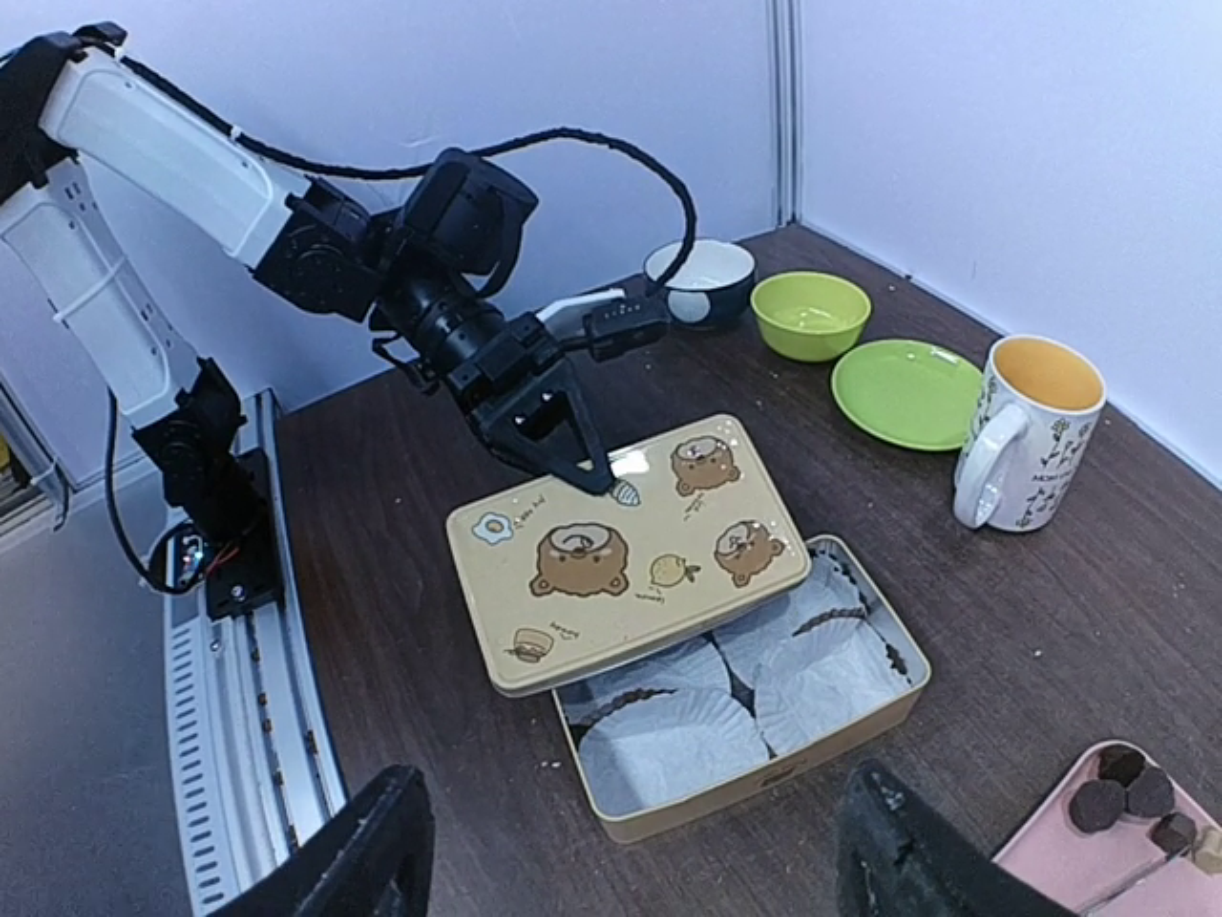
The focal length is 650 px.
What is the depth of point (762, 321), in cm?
56.1
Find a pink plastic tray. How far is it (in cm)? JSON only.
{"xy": [1072, 868], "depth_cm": 24.0}
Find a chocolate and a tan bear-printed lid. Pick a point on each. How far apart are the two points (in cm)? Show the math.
Chocolate: at (1096, 807), depth ~ 24.8 cm
Tan bear-printed lid: at (583, 583), depth ~ 33.1 cm
Gap across the image ~ 30.4 cm
Depth gap = 33.1 - 24.8 = 8.3 cm
Distance = sqrt(gap across the image**2 + depth gap**2) = sqrt(30.4**2 + 8.3**2) = 31.5 cm
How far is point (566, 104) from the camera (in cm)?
65.1
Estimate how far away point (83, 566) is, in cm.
48.6
